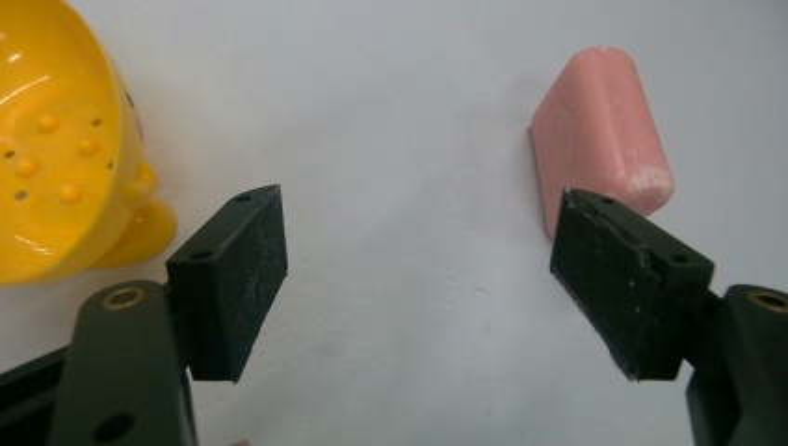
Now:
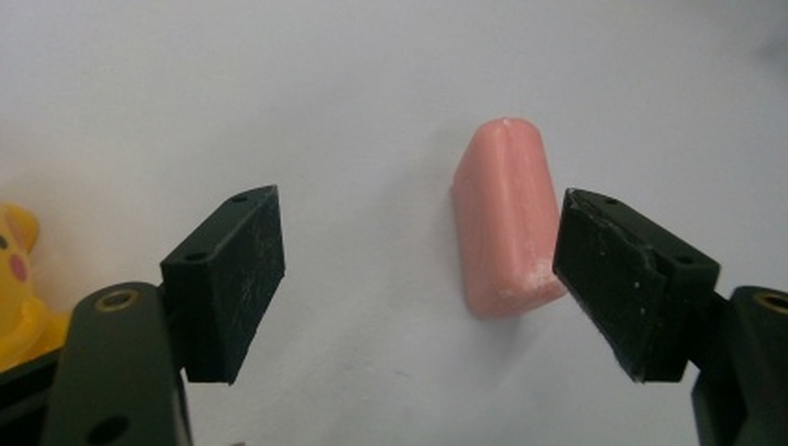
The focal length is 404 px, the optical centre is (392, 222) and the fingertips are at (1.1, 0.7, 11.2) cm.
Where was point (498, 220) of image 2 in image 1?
[597, 131]
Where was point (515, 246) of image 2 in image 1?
[618, 151]
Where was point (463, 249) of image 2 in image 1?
[544, 180]
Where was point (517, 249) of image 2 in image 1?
[620, 154]
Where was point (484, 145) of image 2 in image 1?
[579, 70]
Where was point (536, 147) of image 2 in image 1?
[631, 73]
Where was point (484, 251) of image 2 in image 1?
[578, 165]
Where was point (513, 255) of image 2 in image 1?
[617, 159]
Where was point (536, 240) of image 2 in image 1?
[637, 148]
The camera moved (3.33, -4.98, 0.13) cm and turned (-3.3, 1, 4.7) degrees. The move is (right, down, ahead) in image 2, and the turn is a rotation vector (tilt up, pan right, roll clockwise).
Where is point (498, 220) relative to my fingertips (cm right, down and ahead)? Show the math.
In image 1: (597, 131)
Lens distortion: small
Without the rotation = (597, 131) rotated by (3.3, -1, -4.7) degrees = (582, 91)
Disparity in y = 91 − 220 = -129 px
Pixels from centre = 91 − 222 = -131 px
Depth = (focal length × move down − pixels from centre × move ahead) / disparity = (404 × (-4.98) − (-131) × 0.13) / (-129) = (-2011.92 − (-17.03)) / (-129) = -1994.89 / (-129) = 15.5 cm
Right of the camera = (x − centre x) × depth / focal length = (498 − 392) × 15.5 / 404 = 4.1 cm
Down from the camera = (y − centre y) × depth / focal length = (220 − 222) × 15.5 / 404 = -0.1 cm
Offset = (right, down, depth) − fingertips = (4.1, -0.1, 15.5) − (1.1, 0.7, 11.2) = (3.0, -0.8, 4.3) cm
If I closed now, would that point be between the fingertips? no
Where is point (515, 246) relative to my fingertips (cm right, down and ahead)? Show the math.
In image 1: (618, 151)
Lens distortion: small
Without the rotation = (618, 151) rotated by (3.3, -1, -4.7) degrees = (604, 109)
Disparity in y = 109 − 246 = -137 px
Pixels from centre = 109 − 222 = -113 px
Depth = (focal length × move down − pixels from centre × move ahead) / disparity = (404 × (-4.98) − (-113) × 0.13) / (-137) = (-2011.92 − (-14.69)) / (-137) = -1997.23 / (-137) = 14.6 cm
Right of the camera = (x − centre x) × depth / focal length = (515 − 392) × 14.6 / 404 = 4.4 cm
Down from the camera = (y − centre y) × depth / focal length = (246 − 222) × 14.6 / 404 = 0.9 cm
Offset = (right, down, depth) − fingertips = (4.4, 0.9, 14.6) − (1.1, 0.7, 11.2) = (3.3, 0.2, 3.4) cm
If I closed now, would that point be between the fingertips? no
